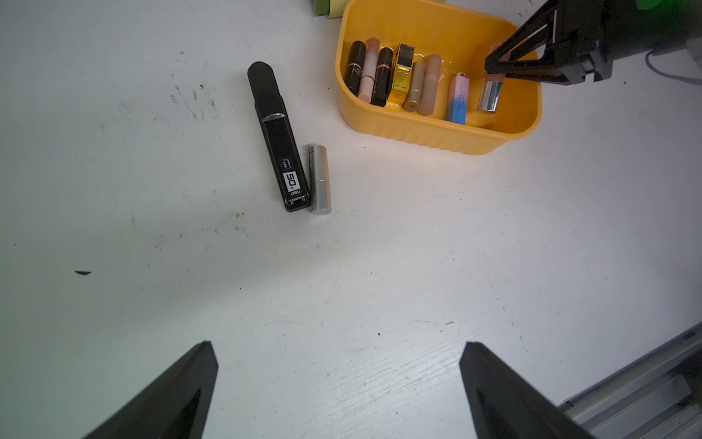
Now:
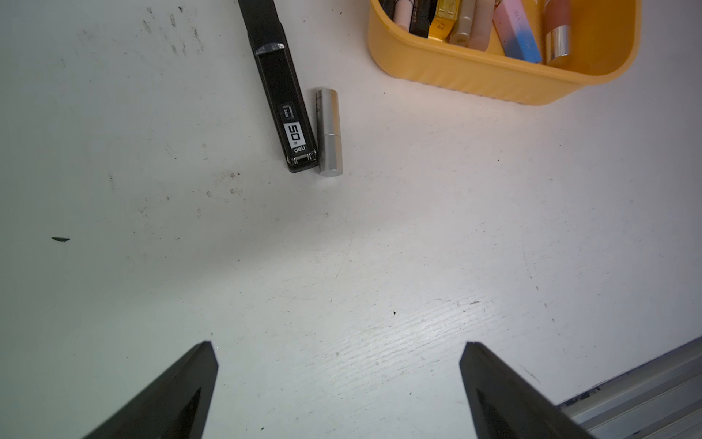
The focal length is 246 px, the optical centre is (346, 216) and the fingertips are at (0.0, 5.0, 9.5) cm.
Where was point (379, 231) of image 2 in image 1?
[363, 260]
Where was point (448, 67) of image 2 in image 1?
[401, 126]
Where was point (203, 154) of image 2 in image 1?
[213, 198]
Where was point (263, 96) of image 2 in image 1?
[266, 151]
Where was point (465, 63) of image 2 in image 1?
[413, 124]
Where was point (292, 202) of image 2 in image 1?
[288, 237]
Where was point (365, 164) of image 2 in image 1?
[349, 204]
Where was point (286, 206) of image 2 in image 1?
[283, 240]
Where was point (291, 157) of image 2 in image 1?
[288, 199]
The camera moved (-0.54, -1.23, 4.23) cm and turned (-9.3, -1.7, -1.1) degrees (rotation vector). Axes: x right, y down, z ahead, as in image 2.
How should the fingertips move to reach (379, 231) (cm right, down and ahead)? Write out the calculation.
Match in image 1: (363, 260)
Lens distortion: small, but non-square pixels can throw off triangulation
Depth: about 24.6 cm
Right of the camera = (x - centre x) * depth / focal length = (379 - 346) * 24.6 / 246 = 3.3 cm
Down from the camera = (y - centre y) * depth / focal length = (231 - 216) * 24.6 / 246 = 1.5 cm
From the fingertips = (right, down, depth) - fingertips = (3.3, 1.5, 24.6) - (0.0, 5.0, 9.5) = (3.3, -3.5, 15.1) cm
Between the fingers? no
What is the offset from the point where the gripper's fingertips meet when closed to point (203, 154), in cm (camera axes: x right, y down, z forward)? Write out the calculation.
Match in image 1: (213, 198)
Lens distortion: small
Corrected for the turn = (213, 198) rotated by (9.3, 1.7, 1.1) degrees = (220, 155)
Shift in x = 220 - 203 = 17 px
Pixels from centre = 220 - 346 = -126 px
Depth = (focal length * move right - pixels from centre * move ahead) / shift = (246 * (-0.54) - (-126) * 4.23) / 17 = (-132.84 - (-532.98)) / 17 = 400.14 / 17 = 23.5 cm
Right of the camera: about -13.6 cm
Down from the camera: about -5.6 cm
From the fingertips = (right, down, depth) - fingertips = (-13.6, -5.6, 23.5) - (0.0, 5.0, 9.5) = (-13.6, -10.6, 14.0) cm
Between the fingers? no
